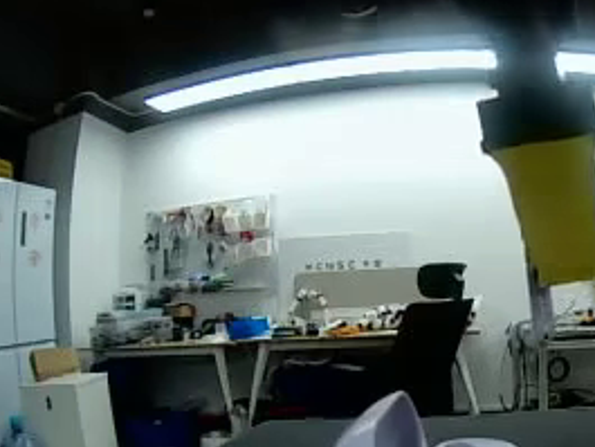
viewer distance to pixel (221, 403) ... 318 centimetres
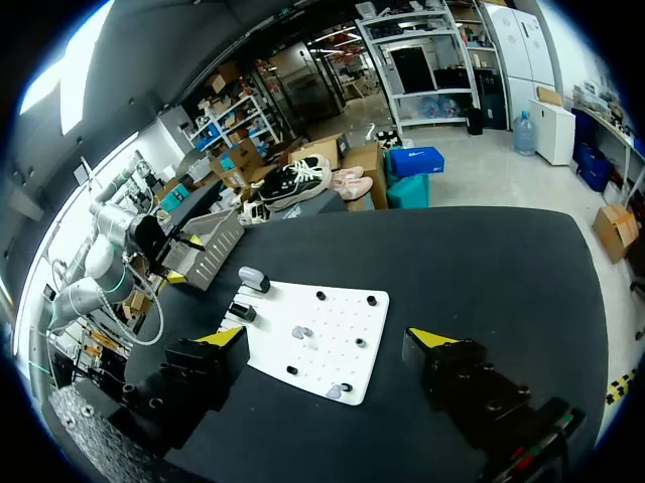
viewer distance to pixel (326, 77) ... 359 centimetres
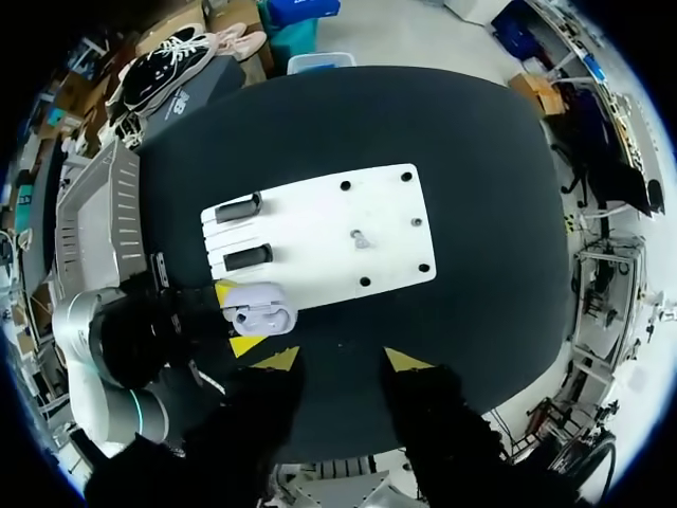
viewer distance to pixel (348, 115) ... 26 centimetres
